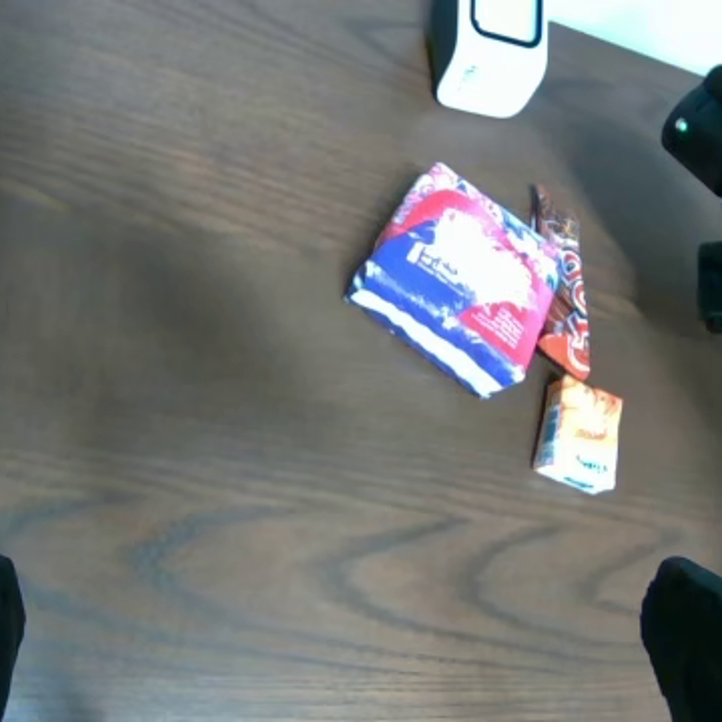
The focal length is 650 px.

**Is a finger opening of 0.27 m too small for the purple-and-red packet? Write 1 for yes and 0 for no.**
0

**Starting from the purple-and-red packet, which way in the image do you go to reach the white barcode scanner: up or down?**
up

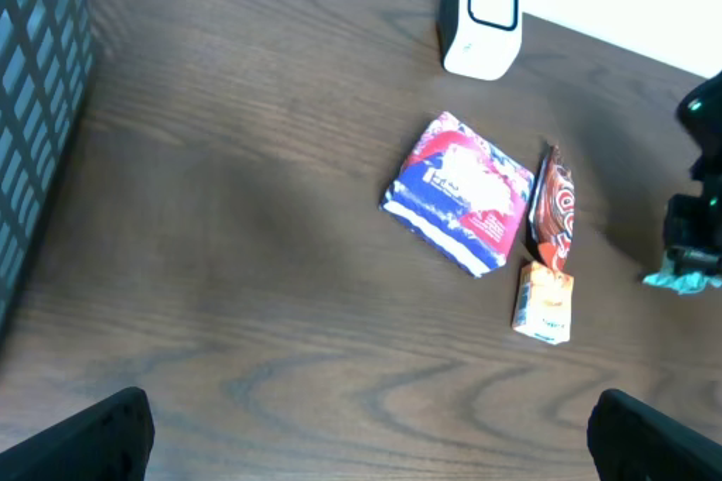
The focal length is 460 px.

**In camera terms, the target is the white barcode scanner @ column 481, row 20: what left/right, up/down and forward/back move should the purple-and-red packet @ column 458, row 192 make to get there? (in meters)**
0.044 right, 0.213 up and 0.084 forward

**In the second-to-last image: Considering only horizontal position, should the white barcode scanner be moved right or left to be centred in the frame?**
left

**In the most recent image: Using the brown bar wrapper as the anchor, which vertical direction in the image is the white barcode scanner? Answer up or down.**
up

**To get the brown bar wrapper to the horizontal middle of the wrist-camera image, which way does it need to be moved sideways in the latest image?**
left

